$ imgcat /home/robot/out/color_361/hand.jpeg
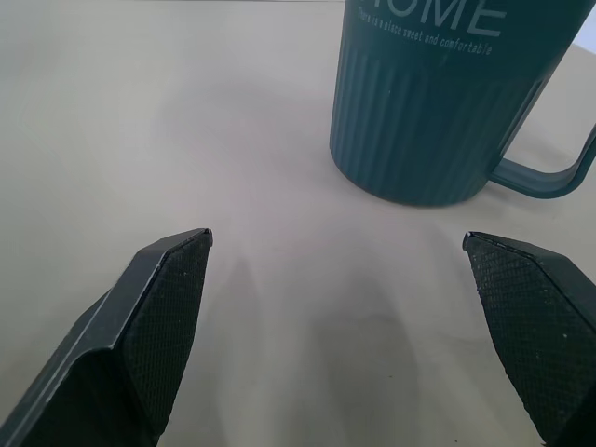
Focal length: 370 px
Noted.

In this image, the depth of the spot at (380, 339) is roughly eleven centimetres.
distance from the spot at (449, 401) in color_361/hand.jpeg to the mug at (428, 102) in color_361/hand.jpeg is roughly nine centimetres
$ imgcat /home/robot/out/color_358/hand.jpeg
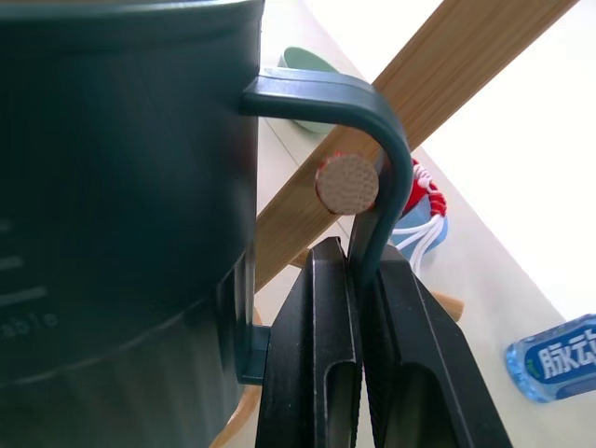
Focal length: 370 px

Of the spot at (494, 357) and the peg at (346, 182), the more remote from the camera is the spot at (494, 357).
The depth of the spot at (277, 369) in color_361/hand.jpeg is ten centimetres.
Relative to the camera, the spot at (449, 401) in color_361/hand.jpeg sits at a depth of ten centimetres.
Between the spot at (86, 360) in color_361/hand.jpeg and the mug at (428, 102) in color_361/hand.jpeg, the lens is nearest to the spot at (86, 360) in color_361/hand.jpeg.
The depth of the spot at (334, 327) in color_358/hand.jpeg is six centimetres.
